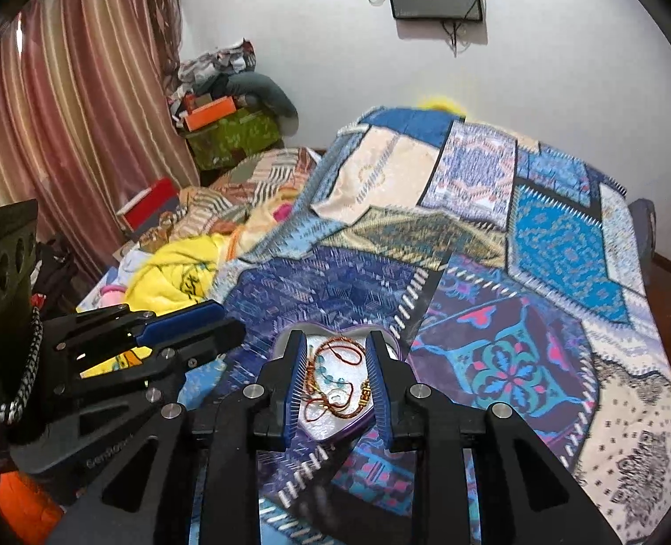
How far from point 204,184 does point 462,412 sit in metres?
1.93

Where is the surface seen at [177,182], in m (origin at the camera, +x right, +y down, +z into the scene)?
(-1.038, -0.592, 1.503)

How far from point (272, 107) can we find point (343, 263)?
1498 millimetres

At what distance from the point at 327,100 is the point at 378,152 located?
107.9 centimetres

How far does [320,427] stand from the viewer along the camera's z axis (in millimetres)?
167

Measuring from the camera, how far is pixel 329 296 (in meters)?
0.27

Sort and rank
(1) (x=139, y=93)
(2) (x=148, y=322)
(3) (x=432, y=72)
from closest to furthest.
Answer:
(2) (x=148, y=322), (3) (x=432, y=72), (1) (x=139, y=93)

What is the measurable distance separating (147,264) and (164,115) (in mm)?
1475

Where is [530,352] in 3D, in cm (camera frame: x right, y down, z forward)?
(17.2, 7.0, 18.7)

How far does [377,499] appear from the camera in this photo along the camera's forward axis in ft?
0.48

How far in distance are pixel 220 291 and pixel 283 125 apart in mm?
1590

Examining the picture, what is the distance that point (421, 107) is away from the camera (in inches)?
43.96

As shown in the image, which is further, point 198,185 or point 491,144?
point 198,185

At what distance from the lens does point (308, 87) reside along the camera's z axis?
1.30m

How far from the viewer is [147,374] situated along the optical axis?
8.8 centimetres

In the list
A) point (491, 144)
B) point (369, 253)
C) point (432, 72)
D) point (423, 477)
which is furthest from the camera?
point (432, 72)

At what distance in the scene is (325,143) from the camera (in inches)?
60.89

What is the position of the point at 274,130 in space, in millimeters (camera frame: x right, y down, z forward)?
(-382, -897, 1522)

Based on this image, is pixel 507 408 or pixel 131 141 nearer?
pixel 507 408

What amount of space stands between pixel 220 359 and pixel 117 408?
7.38 inches

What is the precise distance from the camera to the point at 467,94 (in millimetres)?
950

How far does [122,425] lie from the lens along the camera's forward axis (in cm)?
5.9

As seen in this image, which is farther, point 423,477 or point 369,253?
point 369,253
